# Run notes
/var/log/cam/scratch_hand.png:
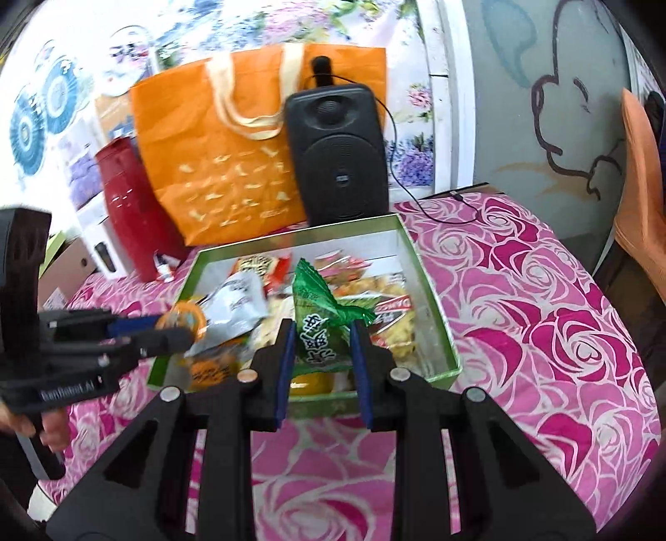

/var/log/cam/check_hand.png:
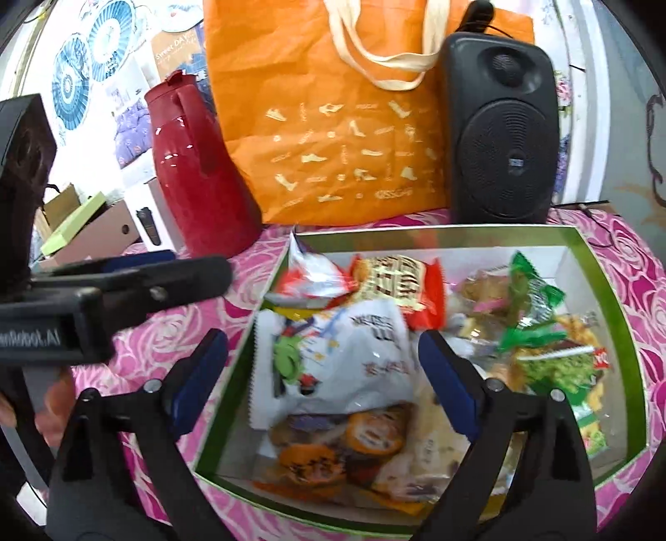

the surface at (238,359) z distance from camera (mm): 147
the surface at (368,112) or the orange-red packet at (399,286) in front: orange-red packet at (399,286)
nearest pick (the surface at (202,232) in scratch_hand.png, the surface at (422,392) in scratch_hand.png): surface at (422,392) in scratch_hand.png
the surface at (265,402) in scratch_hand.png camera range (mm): 69
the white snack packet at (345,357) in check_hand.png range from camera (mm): 122
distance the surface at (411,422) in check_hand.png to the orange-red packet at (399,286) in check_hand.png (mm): 94
